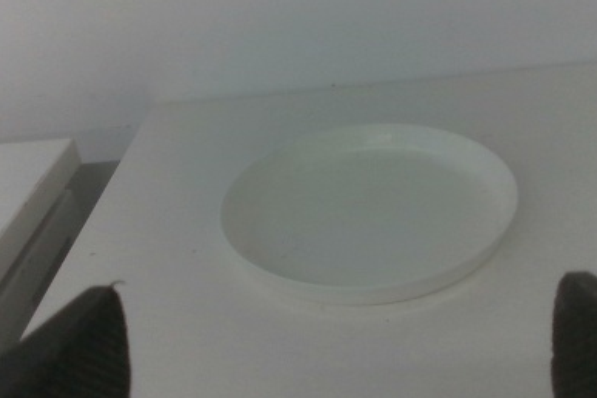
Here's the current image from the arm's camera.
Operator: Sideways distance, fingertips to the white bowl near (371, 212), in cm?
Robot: right 3.1
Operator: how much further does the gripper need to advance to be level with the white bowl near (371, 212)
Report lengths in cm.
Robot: 30.4
